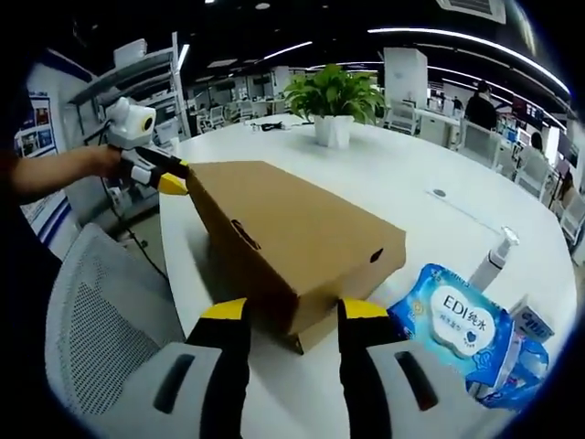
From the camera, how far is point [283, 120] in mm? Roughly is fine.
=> About 1353 mm.
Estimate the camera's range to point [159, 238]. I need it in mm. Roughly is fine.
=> I'd say 1567 mm.
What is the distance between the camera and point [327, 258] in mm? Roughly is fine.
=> 116 mm or so.
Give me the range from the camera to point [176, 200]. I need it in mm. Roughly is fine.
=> Around 488 mm.
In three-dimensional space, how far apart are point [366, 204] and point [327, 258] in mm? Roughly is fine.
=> I'd say 306 mm.
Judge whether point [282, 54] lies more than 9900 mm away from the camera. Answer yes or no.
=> no
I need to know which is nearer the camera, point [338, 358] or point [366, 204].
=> Point [338, 358] is nearer.
